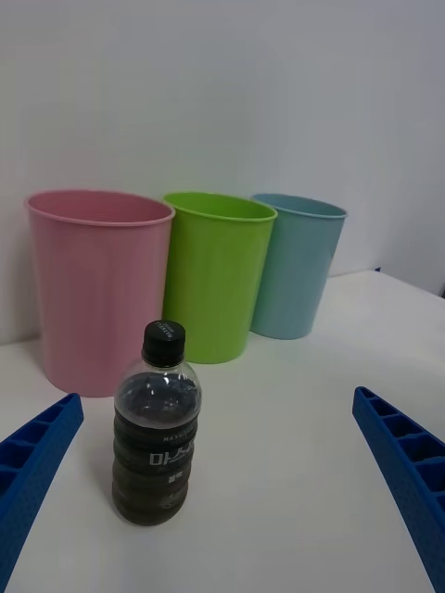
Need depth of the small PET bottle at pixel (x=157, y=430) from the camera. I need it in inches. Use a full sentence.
The range from the camera to the small PET bottle at pixel (x=157, y=430) is 10.4 in.

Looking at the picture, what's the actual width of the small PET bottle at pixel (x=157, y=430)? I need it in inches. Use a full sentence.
In reality, the small PET bottle at pixel (x=157, y=430) is 2.6 in wide.

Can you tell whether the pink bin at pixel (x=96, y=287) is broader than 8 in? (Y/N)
N

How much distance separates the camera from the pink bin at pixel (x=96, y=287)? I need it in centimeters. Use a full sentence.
The distance between the lens and the pink bin at pixel (x=96, y=287) is 38.5 cm.

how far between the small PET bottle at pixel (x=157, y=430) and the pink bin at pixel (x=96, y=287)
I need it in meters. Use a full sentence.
In the real scene, the small PET bottle at pixel (x=157, y=430) and the pink bin at pixel (x=96, y=287) are separated by 0.183 m, point to point.

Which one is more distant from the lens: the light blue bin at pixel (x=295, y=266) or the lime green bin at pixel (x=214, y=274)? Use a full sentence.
Between the light blue bin at pixel (x=295, y=266) and the lime green bin at pixel (x=214, y=274), the greater distance from the camera belongs to the light blue bin.

